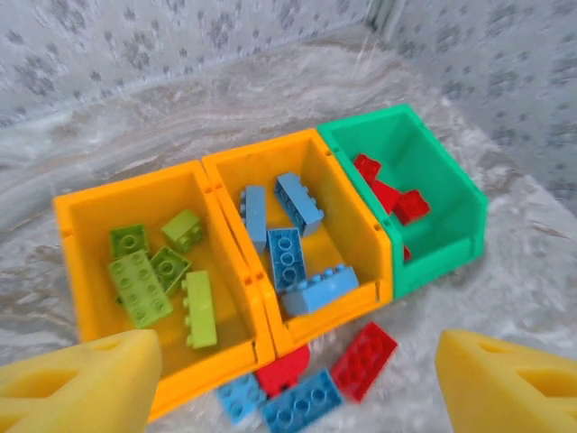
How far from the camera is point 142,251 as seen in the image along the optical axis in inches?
12.22

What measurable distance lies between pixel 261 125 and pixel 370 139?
140 millimetres

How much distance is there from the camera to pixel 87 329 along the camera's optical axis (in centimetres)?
23.4

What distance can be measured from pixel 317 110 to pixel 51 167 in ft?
1.07

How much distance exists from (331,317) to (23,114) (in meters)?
0.42

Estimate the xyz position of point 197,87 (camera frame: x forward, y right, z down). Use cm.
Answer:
(47.0, -12.7, -17.2)

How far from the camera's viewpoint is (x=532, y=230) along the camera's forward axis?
1.440 feet

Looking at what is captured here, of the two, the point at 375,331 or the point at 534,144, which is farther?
the point at 534,144

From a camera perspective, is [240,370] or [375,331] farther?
[375,331]

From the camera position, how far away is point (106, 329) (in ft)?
0.85

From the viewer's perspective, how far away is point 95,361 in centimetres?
7.2

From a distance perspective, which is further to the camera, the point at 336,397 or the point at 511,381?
the point at 336,397

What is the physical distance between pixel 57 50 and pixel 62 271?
0.24 metres

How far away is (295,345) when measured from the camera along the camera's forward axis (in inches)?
11.53

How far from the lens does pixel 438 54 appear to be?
1.956 feet

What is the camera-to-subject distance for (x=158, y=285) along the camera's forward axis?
297mm

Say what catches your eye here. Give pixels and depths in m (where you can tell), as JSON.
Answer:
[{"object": "containers", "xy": [442, 244]}, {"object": "green bin", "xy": [451, 194], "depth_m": 0.374}]

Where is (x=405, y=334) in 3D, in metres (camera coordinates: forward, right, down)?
(0.347, 0.111, 0.115)
